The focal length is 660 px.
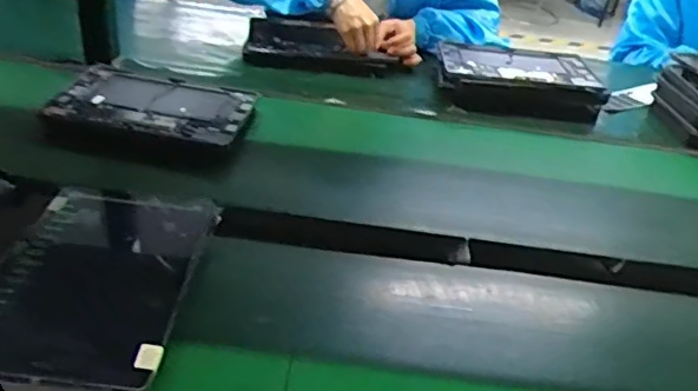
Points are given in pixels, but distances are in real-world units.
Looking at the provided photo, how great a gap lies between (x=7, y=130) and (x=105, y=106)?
0.13m

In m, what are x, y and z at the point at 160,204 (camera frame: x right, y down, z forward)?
(-0.201, 0.009, 0.700)

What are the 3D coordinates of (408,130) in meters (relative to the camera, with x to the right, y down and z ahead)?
(0.089, -0.097, 0.977)

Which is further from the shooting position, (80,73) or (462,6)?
(462,6)

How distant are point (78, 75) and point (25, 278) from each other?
43.8cm

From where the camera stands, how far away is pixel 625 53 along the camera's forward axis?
145.6 centimetres

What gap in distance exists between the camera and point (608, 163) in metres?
0.97

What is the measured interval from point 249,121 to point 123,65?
23.7 cm

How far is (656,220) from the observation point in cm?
90.3

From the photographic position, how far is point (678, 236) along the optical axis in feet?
2.92

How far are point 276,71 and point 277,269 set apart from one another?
47.1 cm

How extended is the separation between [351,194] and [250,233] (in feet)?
0.53

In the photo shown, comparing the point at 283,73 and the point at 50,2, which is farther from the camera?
the point at 50,2

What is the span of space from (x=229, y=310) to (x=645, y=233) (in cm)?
57.8

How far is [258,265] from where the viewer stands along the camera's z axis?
0.69 metres

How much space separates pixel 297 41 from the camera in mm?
1121

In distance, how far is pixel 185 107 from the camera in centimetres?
91.7

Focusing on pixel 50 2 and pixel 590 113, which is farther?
pixel 50 2

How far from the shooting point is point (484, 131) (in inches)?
39.13

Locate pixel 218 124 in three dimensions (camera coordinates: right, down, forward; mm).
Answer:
(-173, -95, 871)

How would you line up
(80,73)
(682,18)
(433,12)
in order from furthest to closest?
(682,18) > (433,12) > (80,73)

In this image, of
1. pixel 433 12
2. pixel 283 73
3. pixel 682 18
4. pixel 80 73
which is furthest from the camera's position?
pixel 682 18

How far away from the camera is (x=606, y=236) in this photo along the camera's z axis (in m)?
0.87
